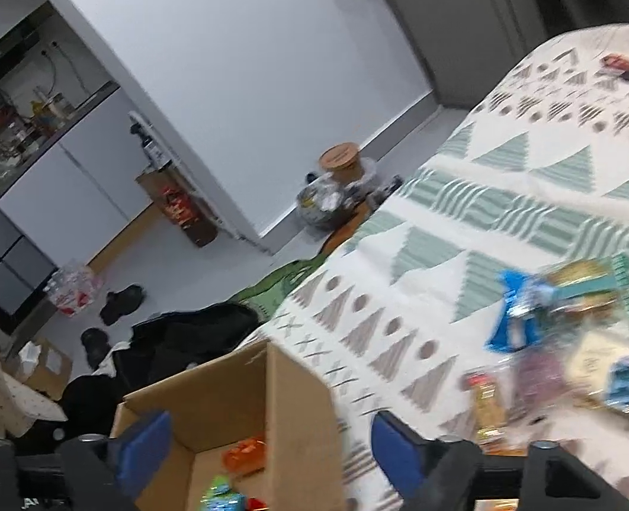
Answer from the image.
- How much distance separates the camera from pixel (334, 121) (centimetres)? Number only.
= 147
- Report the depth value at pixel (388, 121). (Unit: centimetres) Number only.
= 158
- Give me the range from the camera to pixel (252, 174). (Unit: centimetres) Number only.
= 137
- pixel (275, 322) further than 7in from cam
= Yes
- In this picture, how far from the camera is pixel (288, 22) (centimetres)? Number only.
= 128
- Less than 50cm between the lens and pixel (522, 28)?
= No
